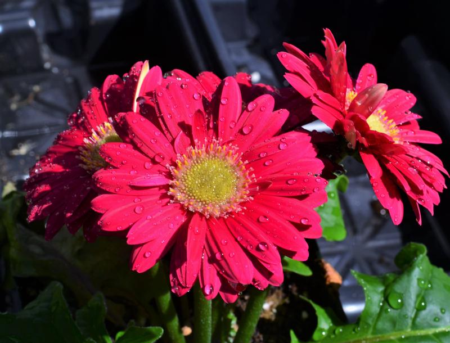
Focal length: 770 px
I'm wondering whether the yellow disc floret seen at x=210, y=179 is less wide than 0.6 in.
=> no
Quick check: width of the large pink flower seen at x=211, y=187? No need to be exact.
=> It's about 3 in across.
Quick question, how long is the pink petal seen at x=189, y=251? No need to be exact.
=> close to 1 in
